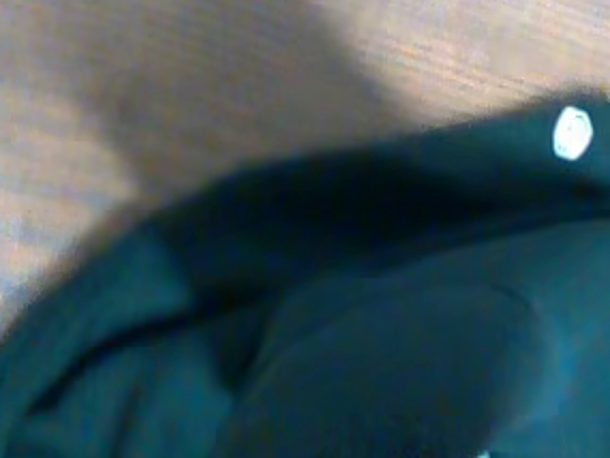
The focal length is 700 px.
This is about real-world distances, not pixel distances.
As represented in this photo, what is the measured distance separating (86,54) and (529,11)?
0.188 m

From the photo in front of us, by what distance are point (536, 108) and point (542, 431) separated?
142 millimetres

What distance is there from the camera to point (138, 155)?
253 mm

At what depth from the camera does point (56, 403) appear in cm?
23.2

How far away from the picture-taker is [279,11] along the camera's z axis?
0.273 meters

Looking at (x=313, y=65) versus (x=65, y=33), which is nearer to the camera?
(x=65, y=33)

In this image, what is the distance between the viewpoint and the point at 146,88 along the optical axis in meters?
0.256

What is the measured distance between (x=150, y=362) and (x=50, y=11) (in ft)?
0.396

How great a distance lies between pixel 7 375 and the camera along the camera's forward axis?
230 millimetres

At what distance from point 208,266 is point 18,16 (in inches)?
3.98

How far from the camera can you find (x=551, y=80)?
0.309 meters

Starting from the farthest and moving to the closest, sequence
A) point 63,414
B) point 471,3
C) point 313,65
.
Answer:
point 471,3 → point 313,65 → point 63,414

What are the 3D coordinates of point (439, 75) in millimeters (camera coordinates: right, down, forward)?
(58, -65, 292)

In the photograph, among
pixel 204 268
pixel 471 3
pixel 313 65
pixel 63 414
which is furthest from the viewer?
pixel 471 3

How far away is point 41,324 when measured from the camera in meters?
0.237

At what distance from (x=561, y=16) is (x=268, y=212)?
0.171 metres

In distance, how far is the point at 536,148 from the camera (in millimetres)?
298

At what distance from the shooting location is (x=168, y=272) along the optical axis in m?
0.247

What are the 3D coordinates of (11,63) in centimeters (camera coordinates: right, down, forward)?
(-9.2, -5.3, 24.5)

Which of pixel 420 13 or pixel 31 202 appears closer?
pixel 31 202

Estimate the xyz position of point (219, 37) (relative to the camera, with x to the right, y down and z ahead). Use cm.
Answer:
(-3.0, -7.0, 26.5)

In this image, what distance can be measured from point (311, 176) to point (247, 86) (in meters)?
0.040

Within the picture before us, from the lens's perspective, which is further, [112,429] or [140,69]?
[140,69]
